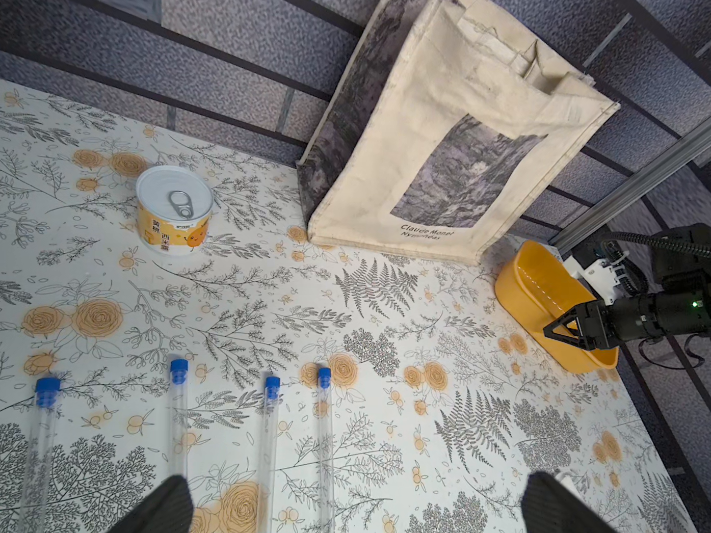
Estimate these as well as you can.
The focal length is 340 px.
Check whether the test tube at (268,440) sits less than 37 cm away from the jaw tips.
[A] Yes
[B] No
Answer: [A]
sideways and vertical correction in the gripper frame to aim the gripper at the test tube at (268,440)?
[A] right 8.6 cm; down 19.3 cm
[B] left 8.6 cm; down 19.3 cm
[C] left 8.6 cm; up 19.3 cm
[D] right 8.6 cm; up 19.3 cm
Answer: [B]
